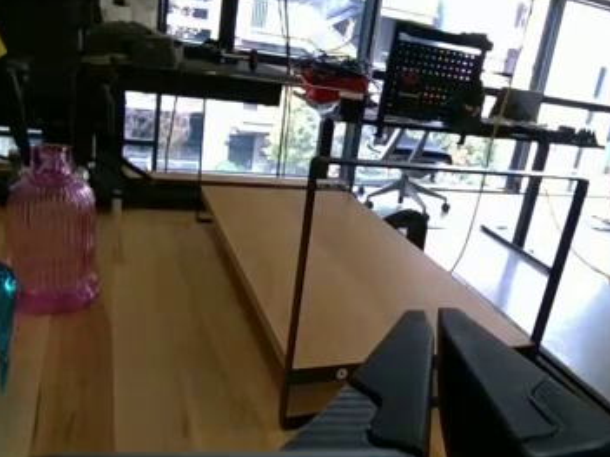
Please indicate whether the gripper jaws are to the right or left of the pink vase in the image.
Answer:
right
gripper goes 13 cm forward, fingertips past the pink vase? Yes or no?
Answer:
no
